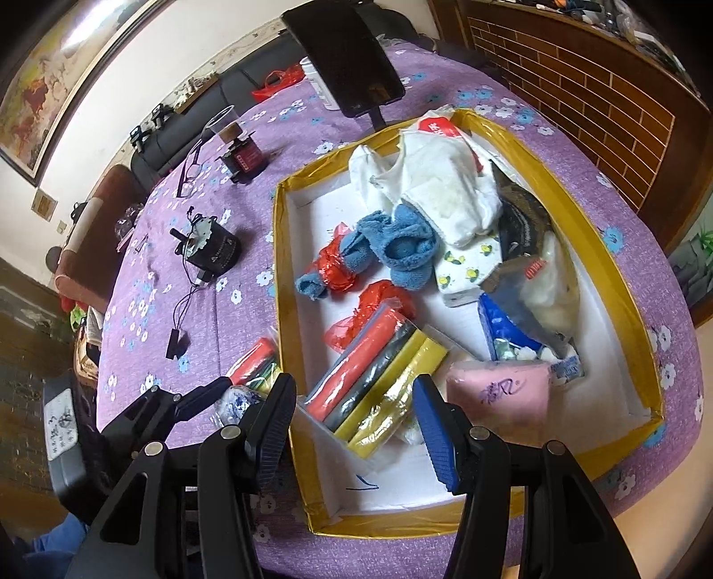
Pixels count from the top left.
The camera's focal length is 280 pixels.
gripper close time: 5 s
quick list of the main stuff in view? box, plastic packets, blue cloth, white bag, glasses, table, black grippers
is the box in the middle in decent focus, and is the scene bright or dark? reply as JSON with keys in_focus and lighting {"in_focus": true, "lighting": "bright"}
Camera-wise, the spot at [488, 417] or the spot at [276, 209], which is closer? spot at [488, 417]
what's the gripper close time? 5 s
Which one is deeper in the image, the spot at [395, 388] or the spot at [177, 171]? spot at [177, 171]
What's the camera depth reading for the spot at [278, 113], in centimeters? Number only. 46.6
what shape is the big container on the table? It's a shallow, open-topped rectangular box.
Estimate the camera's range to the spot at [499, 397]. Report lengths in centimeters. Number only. 11.3
